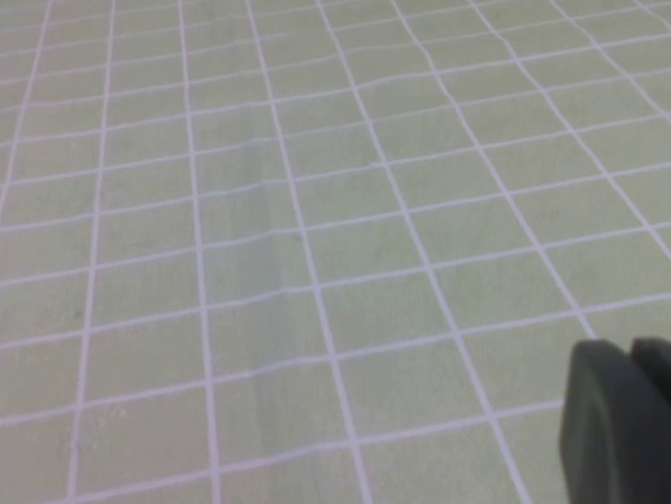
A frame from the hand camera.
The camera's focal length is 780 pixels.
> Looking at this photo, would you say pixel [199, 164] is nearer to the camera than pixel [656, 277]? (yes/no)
no
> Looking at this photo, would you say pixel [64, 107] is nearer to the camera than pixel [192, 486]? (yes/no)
no
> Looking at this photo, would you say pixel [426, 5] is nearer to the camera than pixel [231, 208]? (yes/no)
no
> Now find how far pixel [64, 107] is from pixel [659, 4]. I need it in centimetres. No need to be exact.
39 centimetres
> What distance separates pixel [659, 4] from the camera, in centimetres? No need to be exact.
53 centimetres
